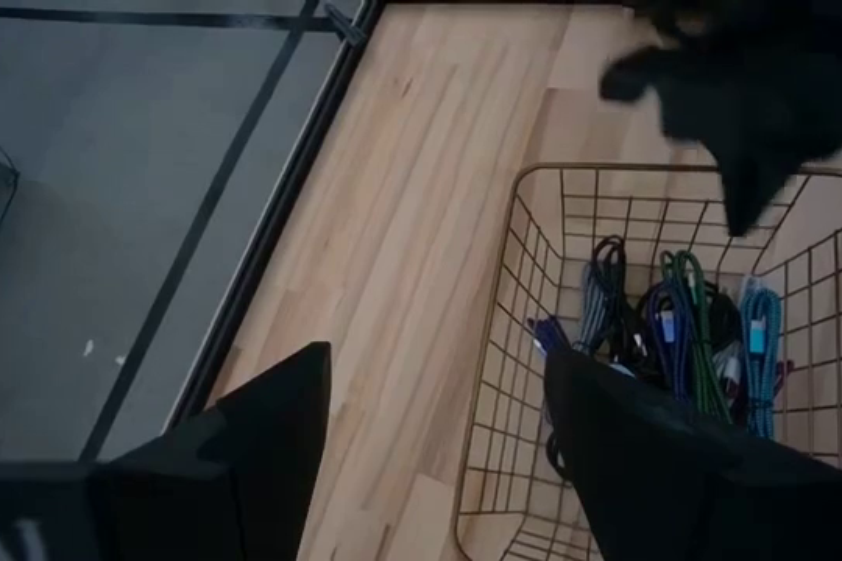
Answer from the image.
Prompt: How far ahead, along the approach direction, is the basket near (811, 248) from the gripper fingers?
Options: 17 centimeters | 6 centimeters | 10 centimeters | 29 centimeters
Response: 29 centimeters

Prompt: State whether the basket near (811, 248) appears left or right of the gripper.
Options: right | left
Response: right

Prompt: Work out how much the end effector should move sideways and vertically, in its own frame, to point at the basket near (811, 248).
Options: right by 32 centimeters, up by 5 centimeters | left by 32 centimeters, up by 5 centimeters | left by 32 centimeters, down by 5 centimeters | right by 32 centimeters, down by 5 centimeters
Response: right by 32 centimeters, down by 5 centimeters

